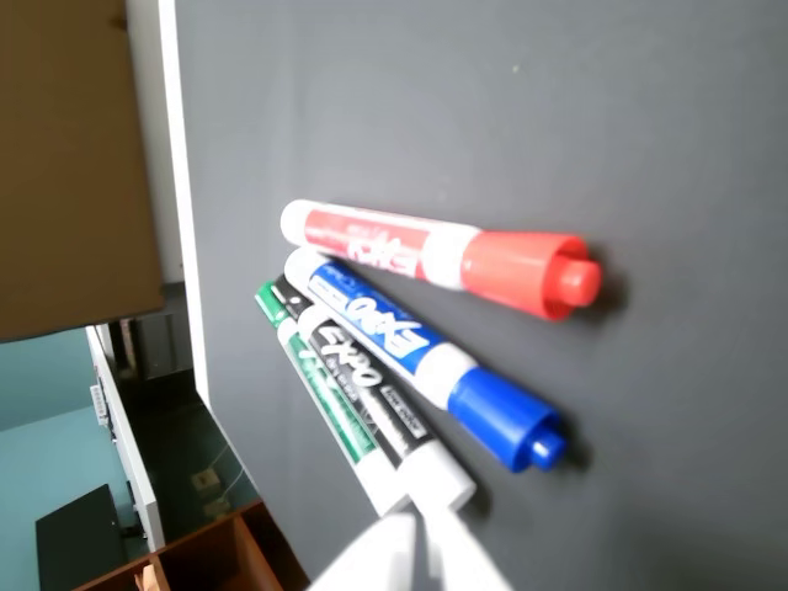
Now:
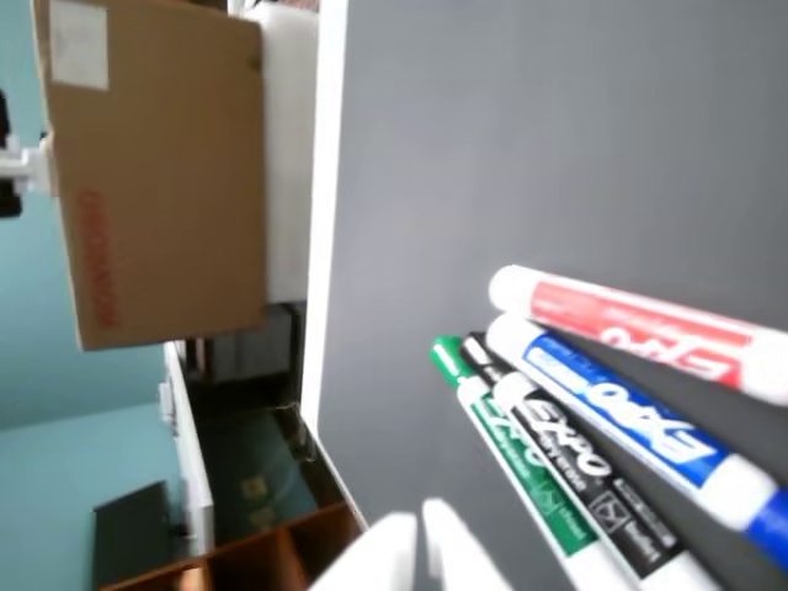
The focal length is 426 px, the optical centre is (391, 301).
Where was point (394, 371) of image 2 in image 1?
[253, 328]
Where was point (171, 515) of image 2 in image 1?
[121, 517]
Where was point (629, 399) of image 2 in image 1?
[376, 309]
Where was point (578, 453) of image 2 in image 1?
[354, 369]
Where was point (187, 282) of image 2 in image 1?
[70, 269]
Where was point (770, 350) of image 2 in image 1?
[438, 238]
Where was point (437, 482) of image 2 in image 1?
[294, 427]
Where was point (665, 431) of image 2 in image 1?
[395, 332]
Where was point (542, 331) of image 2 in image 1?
[326, 260]
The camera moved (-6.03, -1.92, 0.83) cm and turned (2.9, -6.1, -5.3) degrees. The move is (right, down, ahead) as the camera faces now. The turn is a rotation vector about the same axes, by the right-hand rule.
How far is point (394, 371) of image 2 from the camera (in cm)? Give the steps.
In image 1: (253, 328)
Lens distortion: small
With the camera's turn undone = (253, 328) rotated by (-2.9, 6.1, 5.3) degrees = (298, 338)
Shift in x = 298 - 394 = -96 px
Pixels from centre = 298 - 391 = -93 px
Depth = (focal length * move right - pixels from centre * move ahead) / shift = (426 * (-6.03) - (-93) * 0.83) / (-96) = (-2568.78 - (-77.19)) / (-96) = -2491.59 / (-96) = 26.0 cm
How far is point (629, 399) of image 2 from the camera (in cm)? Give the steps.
In image 1: (376, 309)
Lens distortion: small
With the camera's turn undone = (376, 309) rotated by (-2.9, 6.1, 5.3) degrees = (420, 331)
Shift in x = 420 - 629 = -209 px
Pixels from centre = 420 - 391 = 29 px
Depth = (focal length * move right - pixels from centre * move ahead) / shift = (426 * (-6.03) - 29 * 0.83) / (-209) = (-2568.78 - 24.07) / (-209) = -2592.85 / (-209) = 12.4 cm
